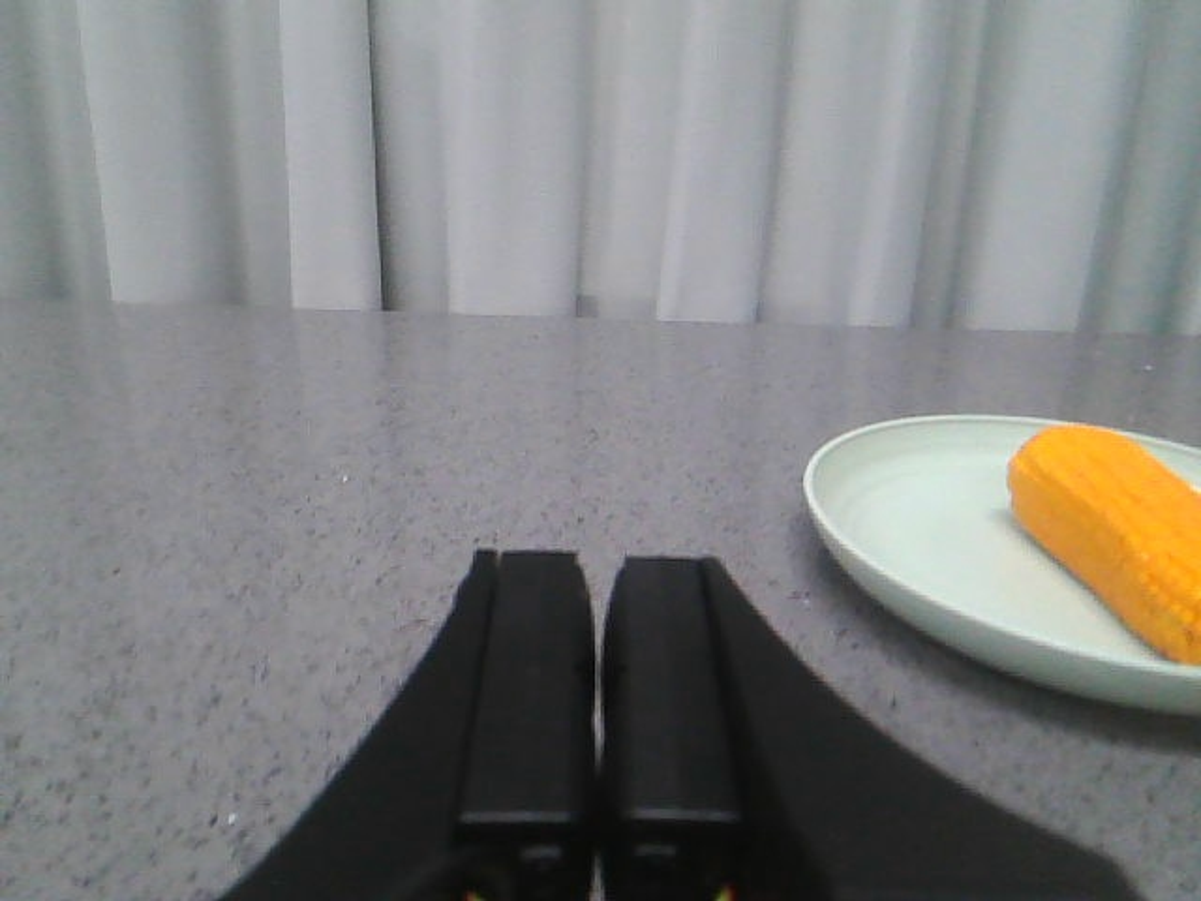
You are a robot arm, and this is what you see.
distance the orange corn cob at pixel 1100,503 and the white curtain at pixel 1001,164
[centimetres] 43.7
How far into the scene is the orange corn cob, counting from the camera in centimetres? 32.0
